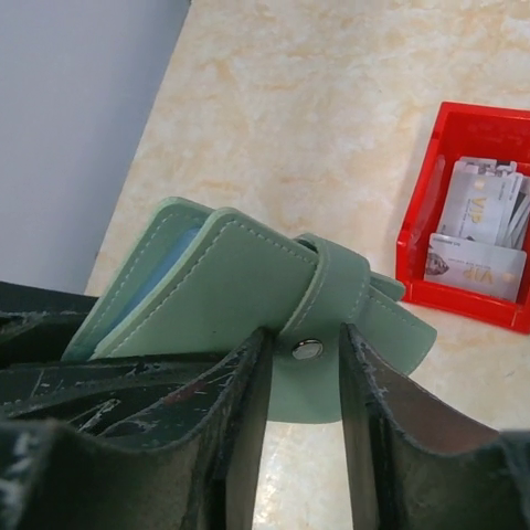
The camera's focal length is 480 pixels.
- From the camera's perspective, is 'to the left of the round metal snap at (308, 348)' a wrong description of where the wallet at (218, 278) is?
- No.
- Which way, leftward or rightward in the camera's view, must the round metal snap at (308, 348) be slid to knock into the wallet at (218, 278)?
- Leftward.
